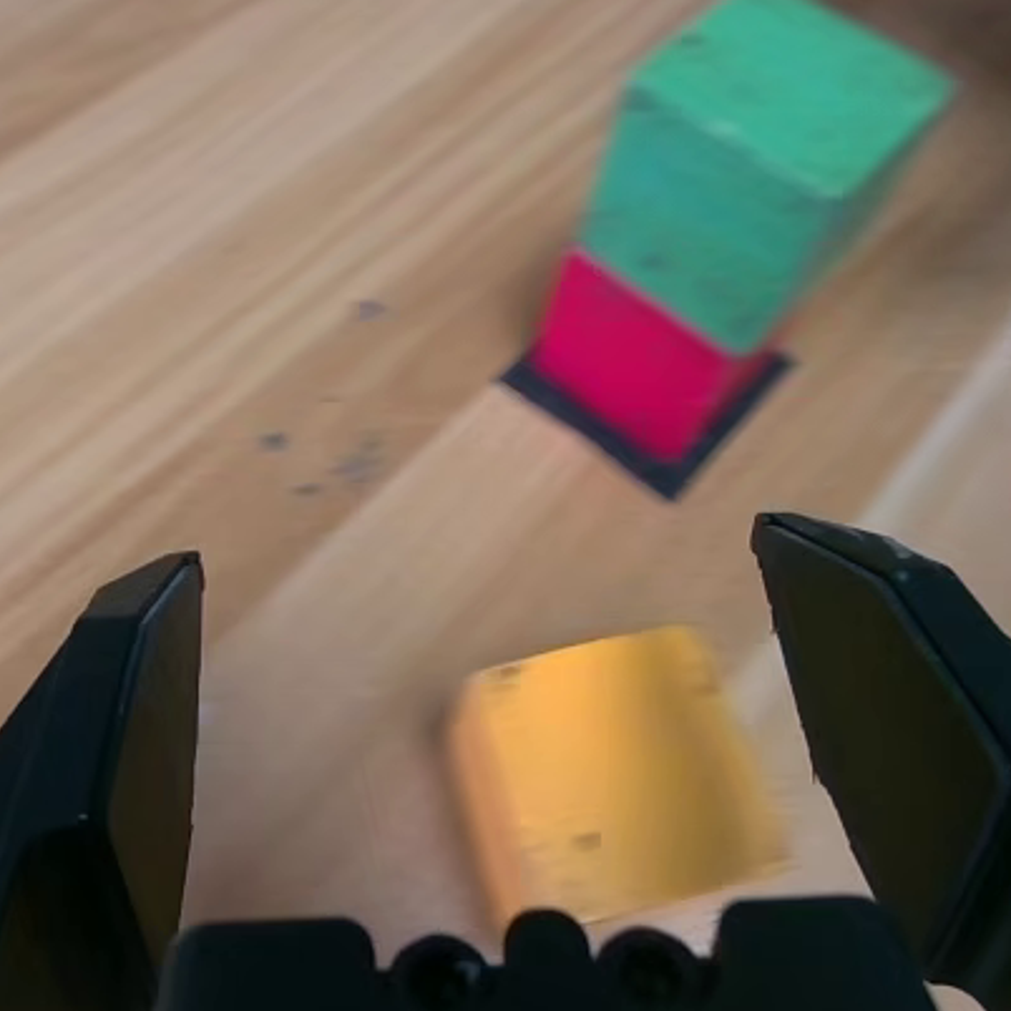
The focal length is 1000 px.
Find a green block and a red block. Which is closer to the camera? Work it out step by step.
Green block: pixel (770, 127), depth: about 15.4 cm
Red block: pixel (614, 348), depth: about 20.4 cm
Comparison: 15.4 < 20.4
Answer: green block
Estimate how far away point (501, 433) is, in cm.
22.0
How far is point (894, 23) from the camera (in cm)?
29.1
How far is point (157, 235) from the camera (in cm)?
24.4
